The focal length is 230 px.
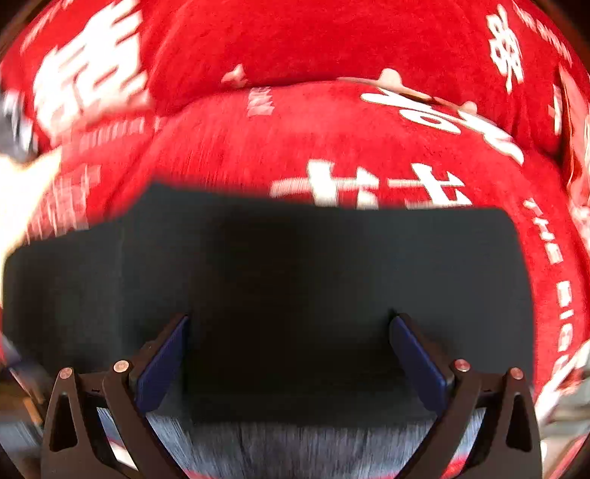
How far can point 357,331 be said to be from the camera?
11.9cm

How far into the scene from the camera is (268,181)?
185 mm

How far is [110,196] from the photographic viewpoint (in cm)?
21.8

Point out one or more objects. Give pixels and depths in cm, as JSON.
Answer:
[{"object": "red blanket", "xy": [297, 137], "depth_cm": 22.6}]

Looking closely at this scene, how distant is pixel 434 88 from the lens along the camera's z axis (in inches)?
12.14

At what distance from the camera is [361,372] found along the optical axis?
0.108 meters

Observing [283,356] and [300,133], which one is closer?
[283,356]

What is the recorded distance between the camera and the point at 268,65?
1.004ft

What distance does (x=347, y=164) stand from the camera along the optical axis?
20.1cm

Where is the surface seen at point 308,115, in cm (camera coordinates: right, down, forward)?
(1.6, -15.2, 25.8)

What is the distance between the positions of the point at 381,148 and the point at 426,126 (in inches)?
5.06

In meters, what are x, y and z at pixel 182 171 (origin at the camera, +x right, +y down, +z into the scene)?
(-0.110, -0.068, 0.205)

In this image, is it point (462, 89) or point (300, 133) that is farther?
point (462, 89)

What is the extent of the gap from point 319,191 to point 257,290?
9.2 cm

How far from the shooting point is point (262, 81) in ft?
1.104

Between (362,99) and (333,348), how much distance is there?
0.338m

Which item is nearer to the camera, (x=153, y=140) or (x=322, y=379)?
(x=322, y=379)

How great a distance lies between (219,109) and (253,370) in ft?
1.051
